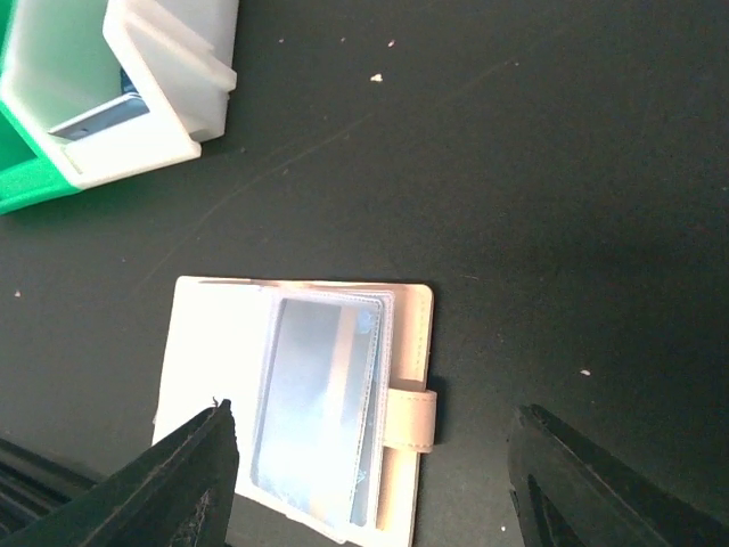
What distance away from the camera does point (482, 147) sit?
181mm

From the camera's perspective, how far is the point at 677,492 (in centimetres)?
13.0

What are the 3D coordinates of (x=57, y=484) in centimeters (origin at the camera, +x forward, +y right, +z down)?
(30.2, -20.7, 14.4)

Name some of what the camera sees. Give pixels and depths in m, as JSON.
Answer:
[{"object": "blue card", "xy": [313, 399], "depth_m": 0.188}]

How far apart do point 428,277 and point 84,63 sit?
271 millimetres

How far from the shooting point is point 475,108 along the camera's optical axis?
0.610ft

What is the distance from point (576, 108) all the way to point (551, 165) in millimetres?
23

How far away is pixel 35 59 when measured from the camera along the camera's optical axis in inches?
10.55

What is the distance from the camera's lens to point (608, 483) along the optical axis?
0.195ft

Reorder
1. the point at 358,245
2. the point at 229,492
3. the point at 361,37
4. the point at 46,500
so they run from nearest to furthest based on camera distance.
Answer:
the point at 229,492
the point at 358,245
the point at 361,37
the point at 46,500

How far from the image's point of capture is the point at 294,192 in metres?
0.233

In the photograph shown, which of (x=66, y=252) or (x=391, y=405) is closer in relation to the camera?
(x=391, y=405)

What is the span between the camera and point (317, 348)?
0.631 ft

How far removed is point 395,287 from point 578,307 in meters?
0.070

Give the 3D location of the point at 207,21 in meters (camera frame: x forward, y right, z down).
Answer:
(0.251, -0.087, -0.145)

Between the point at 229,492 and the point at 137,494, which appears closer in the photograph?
the point at 137,494

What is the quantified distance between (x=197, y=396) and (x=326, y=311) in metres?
0.093

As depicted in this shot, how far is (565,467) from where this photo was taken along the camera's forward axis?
6.9cm
